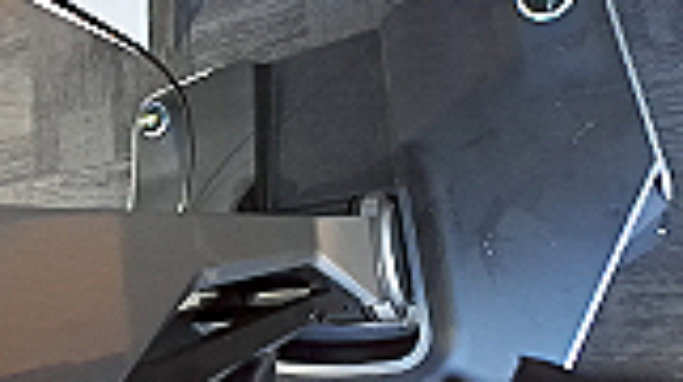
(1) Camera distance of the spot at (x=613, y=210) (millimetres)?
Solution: The spot at (x=613, y=210) lies at roughly 338 millimeters from the camera.
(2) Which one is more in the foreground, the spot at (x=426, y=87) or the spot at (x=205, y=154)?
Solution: Depth-wise, of the spot at (x=426, y=87) and the spot at (x=205, y=154), the nearer is the spot at (x=426, y=87).
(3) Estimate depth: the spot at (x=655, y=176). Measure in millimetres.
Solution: The spot at (x=655, y=176) has a depth from the camera of 334 millimeters.
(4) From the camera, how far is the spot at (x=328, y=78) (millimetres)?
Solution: The distance between the lens and the spot at (x=328, y=78) is 523 millimeters.
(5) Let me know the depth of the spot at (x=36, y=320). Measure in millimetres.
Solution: From where the picture was taken, the spot at (x=36, y=320) is about 93 millimeters away.
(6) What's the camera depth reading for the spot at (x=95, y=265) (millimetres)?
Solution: The depth of the spot at (x=95, y=265) is 109 millimeters.
